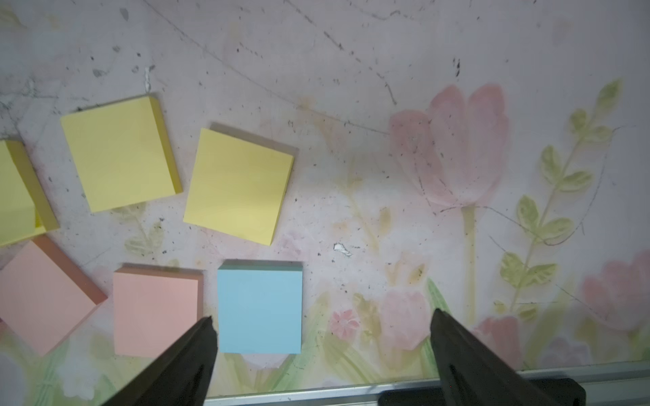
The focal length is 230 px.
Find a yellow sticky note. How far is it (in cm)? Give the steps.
Position in the image: (116, 136)
Opposite edges: (76, 166), (168, 141)
Apparent size = √((168 − 76)² + (166 − 141)²) = 95 px
Physical size ≈ 8.0 cm
Depth = focal length × physical size ÷ apparent size = 230 × 8.0 ÷ 95 = 19.4 cm
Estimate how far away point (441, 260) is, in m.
0.213
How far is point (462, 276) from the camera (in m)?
0.215
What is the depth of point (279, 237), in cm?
21.1
